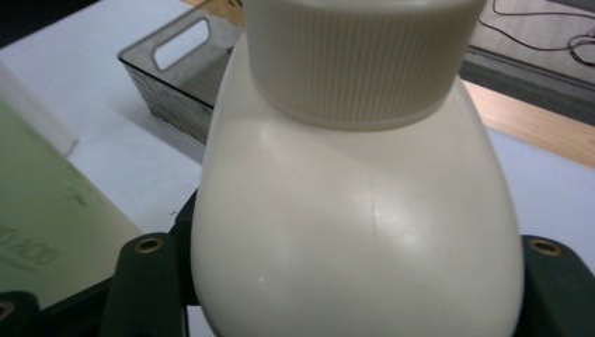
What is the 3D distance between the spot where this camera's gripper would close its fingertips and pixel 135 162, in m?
0.268

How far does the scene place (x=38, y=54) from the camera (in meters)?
0.414

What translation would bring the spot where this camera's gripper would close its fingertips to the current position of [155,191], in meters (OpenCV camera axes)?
(-0.146, 0.016, 0.182)

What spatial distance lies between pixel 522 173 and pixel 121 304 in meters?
0.365

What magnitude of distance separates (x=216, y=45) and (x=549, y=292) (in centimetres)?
41.7

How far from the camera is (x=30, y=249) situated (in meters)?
0.137

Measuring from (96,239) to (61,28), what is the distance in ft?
1.440

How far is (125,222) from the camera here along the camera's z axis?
0.691 ft

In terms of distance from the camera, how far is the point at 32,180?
0.433ft

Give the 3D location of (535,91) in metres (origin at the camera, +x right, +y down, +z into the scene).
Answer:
(1.026, -0.328, 1.302)

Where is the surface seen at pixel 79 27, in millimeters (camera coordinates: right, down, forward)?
(-324, -210, 451)

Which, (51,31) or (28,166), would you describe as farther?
(51,31)

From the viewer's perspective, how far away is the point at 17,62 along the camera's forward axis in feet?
1.325

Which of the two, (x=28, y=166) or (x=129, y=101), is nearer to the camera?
(x=28, y=166)

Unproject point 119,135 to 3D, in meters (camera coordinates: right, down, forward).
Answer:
(-0.195, -0.036, 0.334)

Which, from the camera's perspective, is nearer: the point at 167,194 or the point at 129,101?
the point at 167,194

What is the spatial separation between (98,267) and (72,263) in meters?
0.022

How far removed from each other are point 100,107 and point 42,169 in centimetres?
25.9

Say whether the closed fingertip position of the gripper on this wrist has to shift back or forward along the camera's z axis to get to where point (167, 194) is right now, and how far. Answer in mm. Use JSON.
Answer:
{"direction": "forward", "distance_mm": 181}

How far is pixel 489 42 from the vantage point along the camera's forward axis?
1.499m

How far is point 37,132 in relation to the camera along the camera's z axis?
14.3 cm

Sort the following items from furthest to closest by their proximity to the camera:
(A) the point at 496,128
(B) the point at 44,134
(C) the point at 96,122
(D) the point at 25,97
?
(A) the point at 496,128 > (C) the point at 96,122 > (B) the point at 44,134 > (D) the point at 25,97

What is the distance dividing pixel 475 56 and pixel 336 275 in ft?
5.574

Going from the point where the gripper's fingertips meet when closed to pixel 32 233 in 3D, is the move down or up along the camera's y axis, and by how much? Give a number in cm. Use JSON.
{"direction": "down", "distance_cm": 2.3}

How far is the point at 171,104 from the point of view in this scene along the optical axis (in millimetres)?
295

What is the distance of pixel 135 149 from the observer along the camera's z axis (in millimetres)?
323

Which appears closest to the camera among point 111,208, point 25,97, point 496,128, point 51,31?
point 111,208
